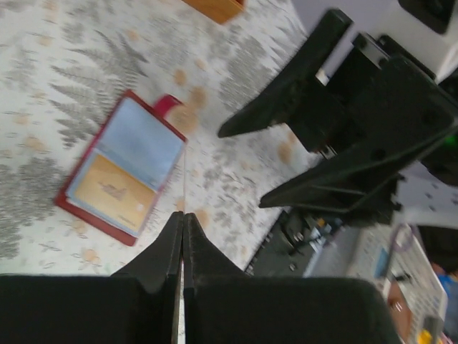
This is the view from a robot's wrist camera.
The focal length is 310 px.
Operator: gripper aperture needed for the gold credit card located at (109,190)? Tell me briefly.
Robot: The estimated width of the gold credit card located at (109,190) is 0.053 m.
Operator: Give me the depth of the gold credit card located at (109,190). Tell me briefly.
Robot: Along the camera's viewing axis, the gold credit card located at (109,190) is 0.342 m out.
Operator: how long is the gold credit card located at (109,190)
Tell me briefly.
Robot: Measured end to end, the gold credit card located at (109,190) is approximately 0.084 m.
